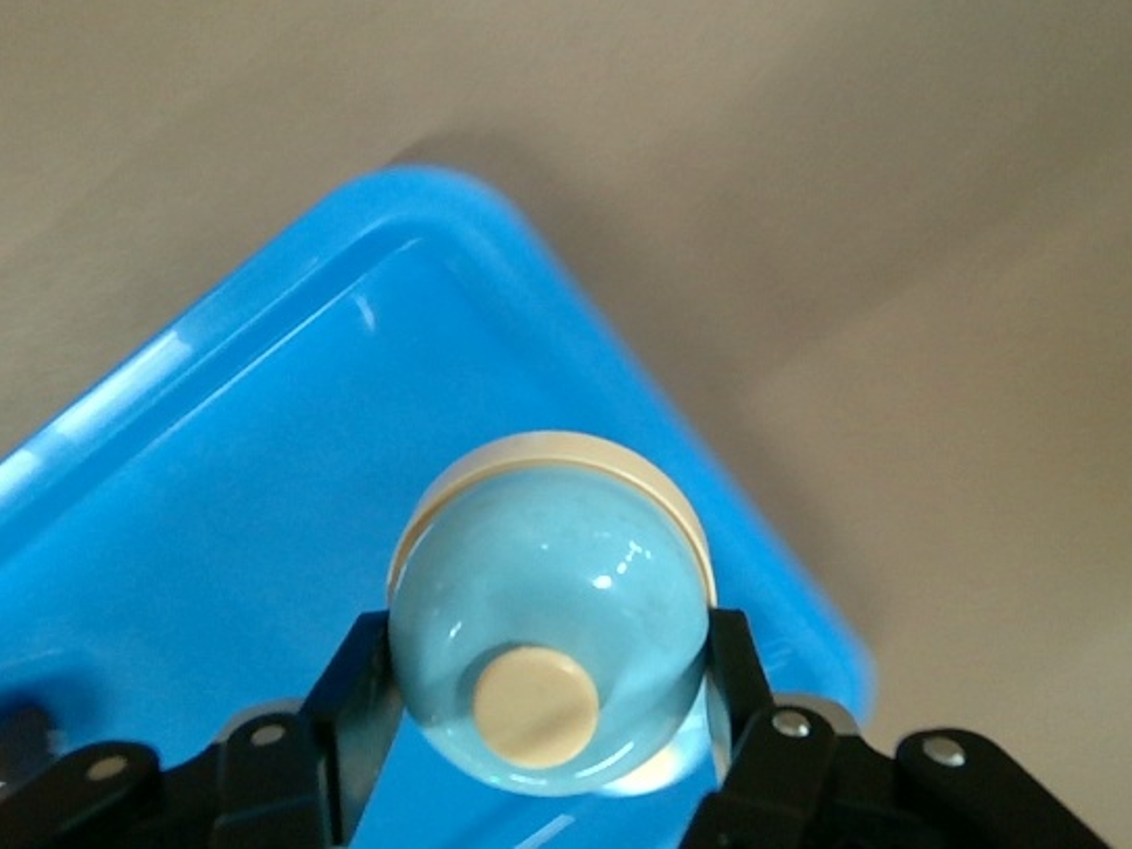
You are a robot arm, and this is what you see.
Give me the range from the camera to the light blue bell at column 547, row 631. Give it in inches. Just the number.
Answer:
4.8
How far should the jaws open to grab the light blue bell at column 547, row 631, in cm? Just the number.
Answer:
5.4
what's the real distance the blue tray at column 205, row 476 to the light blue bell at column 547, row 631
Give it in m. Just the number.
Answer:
0.177
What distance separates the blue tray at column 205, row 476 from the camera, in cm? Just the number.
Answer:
25.5
